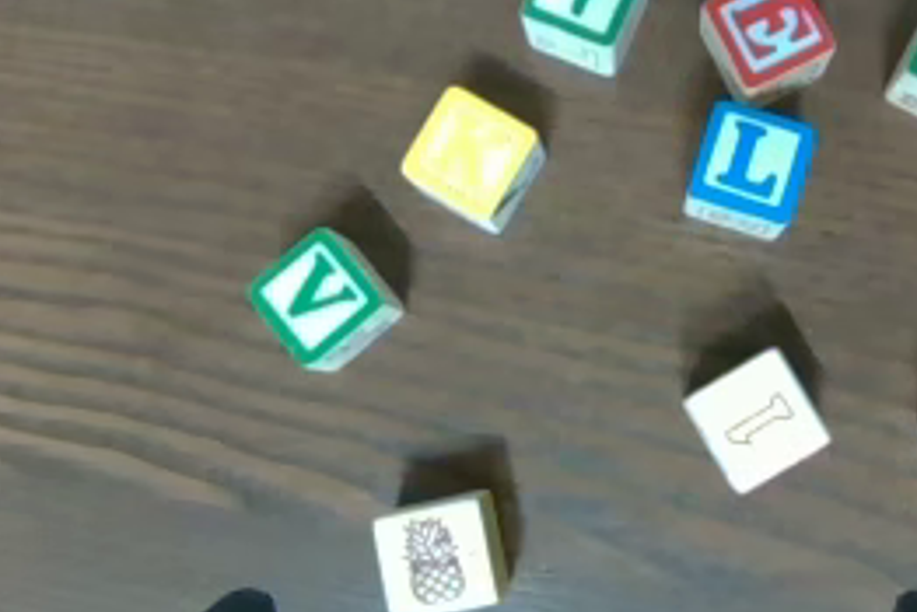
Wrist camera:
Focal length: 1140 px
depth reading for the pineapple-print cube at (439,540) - 314 millimeters
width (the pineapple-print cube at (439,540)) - 35 millimeters
